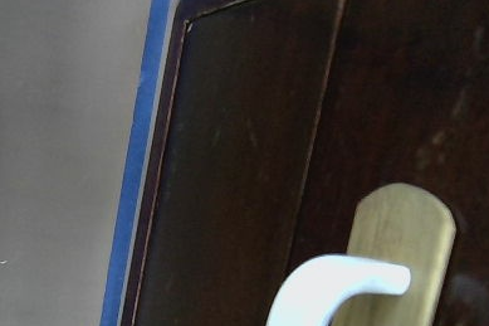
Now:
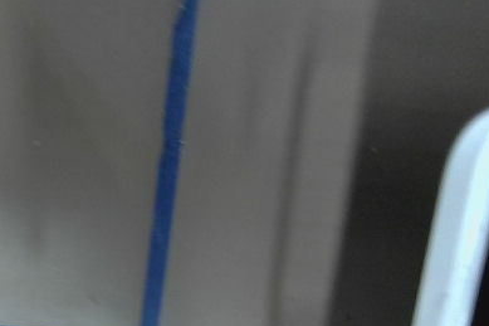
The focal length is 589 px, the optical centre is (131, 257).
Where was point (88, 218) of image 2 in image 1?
out of view
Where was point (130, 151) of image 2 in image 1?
out of view
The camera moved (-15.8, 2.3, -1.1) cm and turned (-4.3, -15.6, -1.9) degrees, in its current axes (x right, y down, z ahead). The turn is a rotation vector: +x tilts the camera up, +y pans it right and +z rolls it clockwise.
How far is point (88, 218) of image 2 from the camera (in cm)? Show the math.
Same point in image 1: out of view, so can't triangulate
Estimated depth ≈ 30.3 cm
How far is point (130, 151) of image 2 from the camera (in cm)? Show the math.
Same point in image 1: out of view, so can't triangulate
Estimated depth ≈ 29.7 cm
